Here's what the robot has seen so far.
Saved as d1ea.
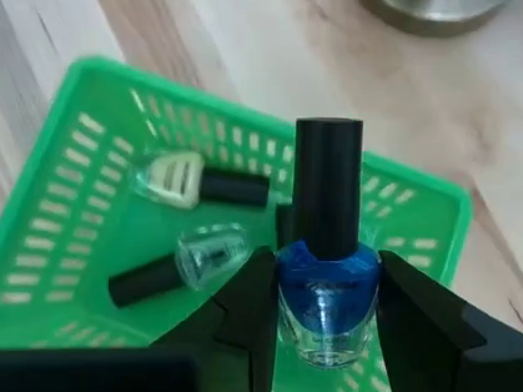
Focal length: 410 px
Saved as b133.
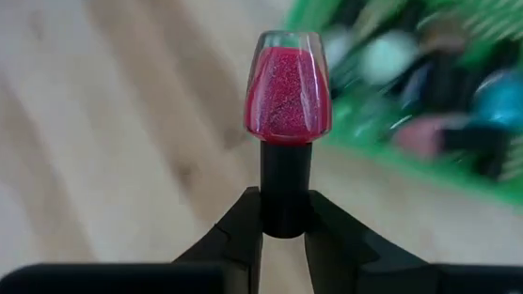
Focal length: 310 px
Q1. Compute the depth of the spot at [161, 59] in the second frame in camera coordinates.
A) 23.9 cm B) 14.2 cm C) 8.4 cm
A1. A) 23.9 cm

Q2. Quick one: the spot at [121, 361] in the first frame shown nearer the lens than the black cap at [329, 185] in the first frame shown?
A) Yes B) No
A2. A) Yes

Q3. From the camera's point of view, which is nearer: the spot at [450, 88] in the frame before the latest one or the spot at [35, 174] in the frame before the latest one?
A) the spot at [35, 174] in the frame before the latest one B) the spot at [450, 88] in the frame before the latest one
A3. A) the spot at [35, 174] in the frame before the latest one

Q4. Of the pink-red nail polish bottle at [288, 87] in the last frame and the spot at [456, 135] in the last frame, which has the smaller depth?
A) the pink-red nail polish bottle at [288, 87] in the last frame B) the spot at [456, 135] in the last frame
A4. A) the pink-red nail polish bottle at [288, 87] in the last frame

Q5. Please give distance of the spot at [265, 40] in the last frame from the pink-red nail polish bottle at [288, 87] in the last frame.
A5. 1.6 cm

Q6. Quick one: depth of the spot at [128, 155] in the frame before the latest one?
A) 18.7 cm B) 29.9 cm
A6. A) 18.7 cm

